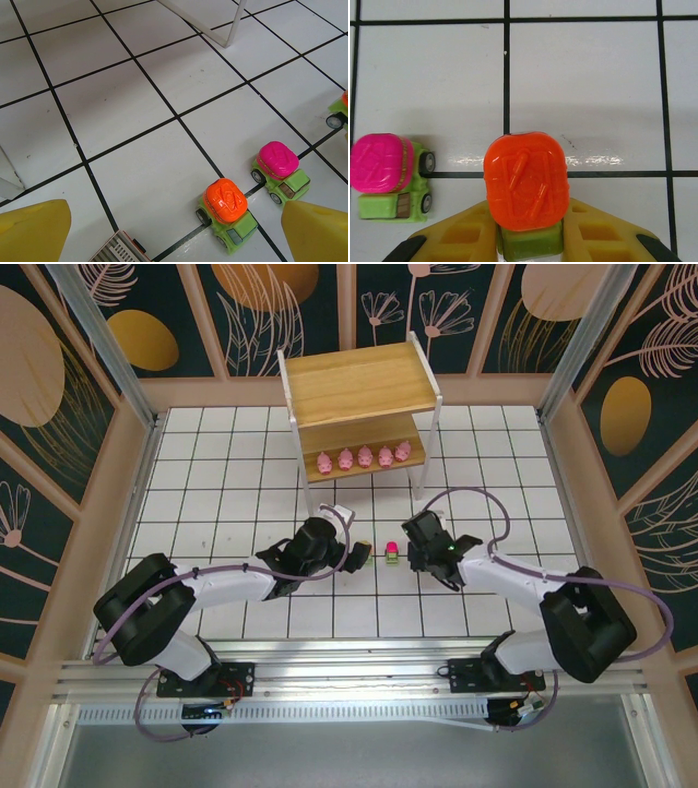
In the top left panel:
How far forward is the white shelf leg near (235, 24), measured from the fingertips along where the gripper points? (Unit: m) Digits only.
0.22

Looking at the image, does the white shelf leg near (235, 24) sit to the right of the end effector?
yes

